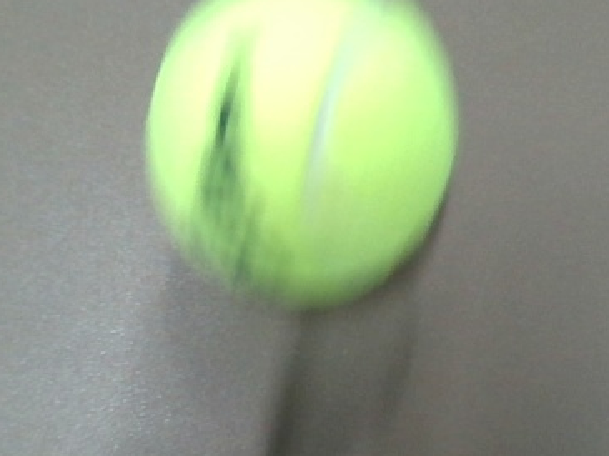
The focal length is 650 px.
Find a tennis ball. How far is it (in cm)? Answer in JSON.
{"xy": [302, 137], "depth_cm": 13.3}
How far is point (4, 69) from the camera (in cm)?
16.3
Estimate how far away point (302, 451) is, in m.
0.162
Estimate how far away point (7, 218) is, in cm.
16.1
